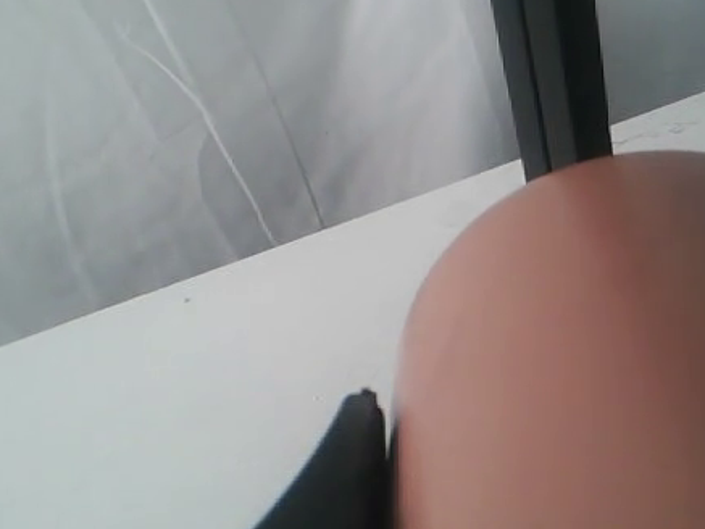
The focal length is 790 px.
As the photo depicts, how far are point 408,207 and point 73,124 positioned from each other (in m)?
0.271

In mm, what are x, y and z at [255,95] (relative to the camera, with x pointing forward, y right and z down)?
(657, -79, -139)

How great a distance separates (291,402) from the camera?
1.588 ft

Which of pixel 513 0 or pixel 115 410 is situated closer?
pixel 513 0

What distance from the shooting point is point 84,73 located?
0.623 m

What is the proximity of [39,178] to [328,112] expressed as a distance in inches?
9.34

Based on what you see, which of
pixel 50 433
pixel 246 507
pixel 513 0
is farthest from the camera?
pixel 50 433

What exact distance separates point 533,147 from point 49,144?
0.544 metres

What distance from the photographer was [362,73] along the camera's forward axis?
0.665m

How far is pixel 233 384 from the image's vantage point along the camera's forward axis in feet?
1.681

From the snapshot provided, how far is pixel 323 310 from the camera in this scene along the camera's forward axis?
0.550 meters

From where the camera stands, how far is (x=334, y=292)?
56.4 cm

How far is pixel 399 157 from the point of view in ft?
2.325

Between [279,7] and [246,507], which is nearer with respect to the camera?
[246,507]

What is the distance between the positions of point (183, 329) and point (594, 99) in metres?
0.456

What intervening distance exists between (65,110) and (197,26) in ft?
0.399

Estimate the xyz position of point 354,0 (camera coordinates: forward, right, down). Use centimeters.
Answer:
(63.7, 0.1, -21.3)

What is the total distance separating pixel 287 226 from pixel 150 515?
1.070ft

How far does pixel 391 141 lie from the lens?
2.294 feet

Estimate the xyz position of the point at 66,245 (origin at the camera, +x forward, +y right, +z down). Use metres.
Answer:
(0.684, -0.238, -0.016)

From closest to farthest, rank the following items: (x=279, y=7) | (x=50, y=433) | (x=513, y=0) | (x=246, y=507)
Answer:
(x=513, y=0), (x=246, y=507), (x=50, y=433), (x=279, y=7)

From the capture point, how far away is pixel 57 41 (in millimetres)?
609

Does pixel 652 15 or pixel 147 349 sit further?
pixel 652 15
